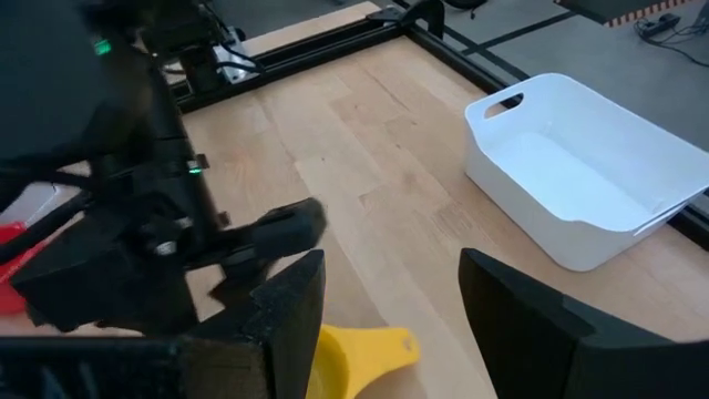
- What distance is there between pixel (587, 78) and pixel (108, 255) (cm)?
- The vector from pixel (587, 78) to pixel (108, 255) has a length of 252.5 cm.
- Between pixel (514, 124) and pixel (223, 238), which is at greater depth?
- Of the two, pixel (514, 124) and pixel (223, 238), the farther is pixel (514, 124).
- how much further back is pixel (637, 85) compared to pixel (275, 308)
[cm]
- How much farther pixel (637, 85) is than pixel (275, 308) from the camera: 191.7 cm.
- Find which of pixel (616, 290) and pixel (587, 78) lies farther from the camera.
- Depth comparison of pixel (616, 290) and pixel (587, 78): the farther is pixel (587, 78).
- How far is it from pixel (514, 124) over to pixel (223, 238) (cm)?
- Straight-line distance, pixel (514, 124) to pixel (223, 238): 36.0 cm.
- For this image, determine the depth of pixel (108, 255). [cm]
- The distance between the lens and pixel (108, 255) is 14.5 cm.
